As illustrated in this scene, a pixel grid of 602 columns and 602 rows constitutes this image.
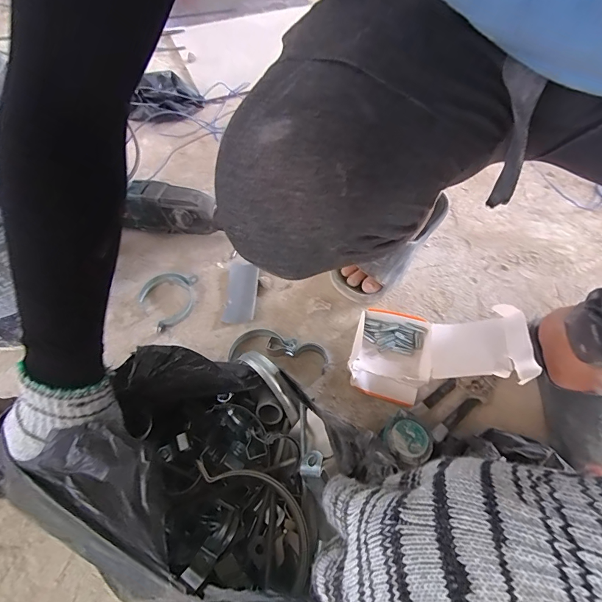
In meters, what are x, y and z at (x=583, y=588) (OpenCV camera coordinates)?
(0.096, 0.098, 0.127)

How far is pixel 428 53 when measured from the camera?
0.277 metres

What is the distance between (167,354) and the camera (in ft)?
1.460

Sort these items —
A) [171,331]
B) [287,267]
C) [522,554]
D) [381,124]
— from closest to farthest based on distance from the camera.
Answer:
[522,554], [381,124], [287,267], [171,331]

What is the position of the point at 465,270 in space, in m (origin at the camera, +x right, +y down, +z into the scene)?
(0.303, -0.057, 0.683)

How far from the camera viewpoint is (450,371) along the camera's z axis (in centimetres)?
51.7

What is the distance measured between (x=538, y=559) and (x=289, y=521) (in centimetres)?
35.8

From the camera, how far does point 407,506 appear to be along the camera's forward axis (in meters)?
0.162

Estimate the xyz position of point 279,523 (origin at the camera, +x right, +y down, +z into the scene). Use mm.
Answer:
(-25, 261, 436)

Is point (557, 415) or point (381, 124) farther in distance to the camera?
point (557, 415)

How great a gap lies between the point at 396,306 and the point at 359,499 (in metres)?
0.487

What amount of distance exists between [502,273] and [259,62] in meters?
1.239

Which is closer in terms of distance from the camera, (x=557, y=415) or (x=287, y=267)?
(x=287, y=267)

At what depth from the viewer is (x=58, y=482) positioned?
32.3 centimetres

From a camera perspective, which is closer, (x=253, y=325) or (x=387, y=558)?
(x=387, y=558)

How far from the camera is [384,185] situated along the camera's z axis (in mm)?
248

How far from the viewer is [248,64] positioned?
1.381 metres

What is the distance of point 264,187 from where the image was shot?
23.0 cm

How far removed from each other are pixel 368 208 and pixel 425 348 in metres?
0.385

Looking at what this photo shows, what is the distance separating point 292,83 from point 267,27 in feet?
4.860

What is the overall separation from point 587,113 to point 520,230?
0.410 m

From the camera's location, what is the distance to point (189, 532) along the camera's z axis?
43.0cm

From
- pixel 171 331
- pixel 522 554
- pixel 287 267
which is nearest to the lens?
pixel 522 554
